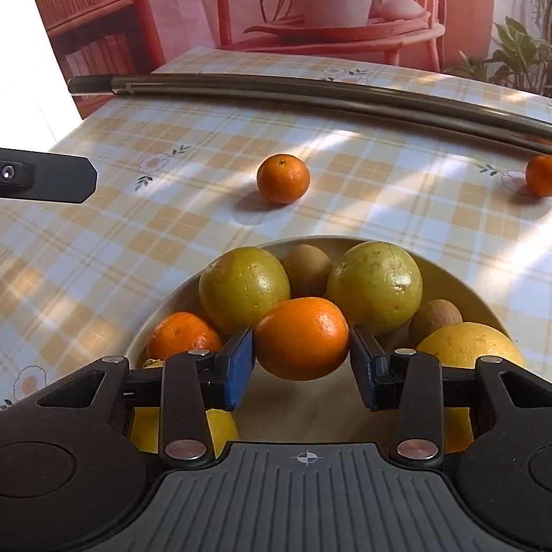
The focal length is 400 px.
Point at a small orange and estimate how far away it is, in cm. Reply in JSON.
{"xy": [301, 340], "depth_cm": 13.0}
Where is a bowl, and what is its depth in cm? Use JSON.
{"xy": [325, 409], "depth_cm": 17.8}
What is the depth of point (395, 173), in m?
0.299
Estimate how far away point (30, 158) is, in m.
0.121
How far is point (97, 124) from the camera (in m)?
0.436
